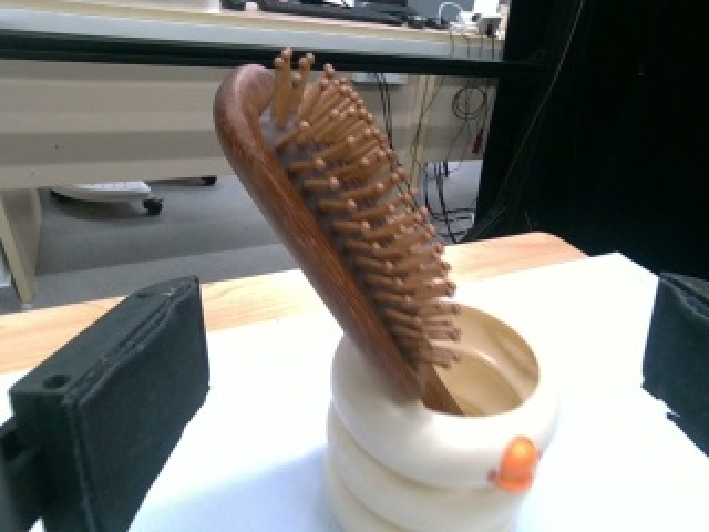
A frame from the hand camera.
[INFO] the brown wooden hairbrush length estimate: 0.113 metres
